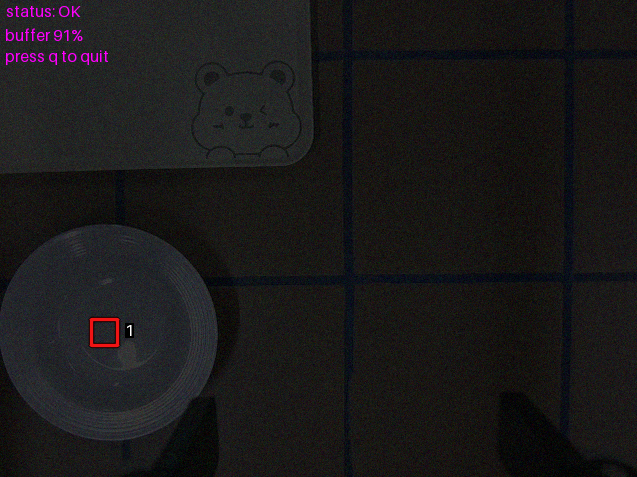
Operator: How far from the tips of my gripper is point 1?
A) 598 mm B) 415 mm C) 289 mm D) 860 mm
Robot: B
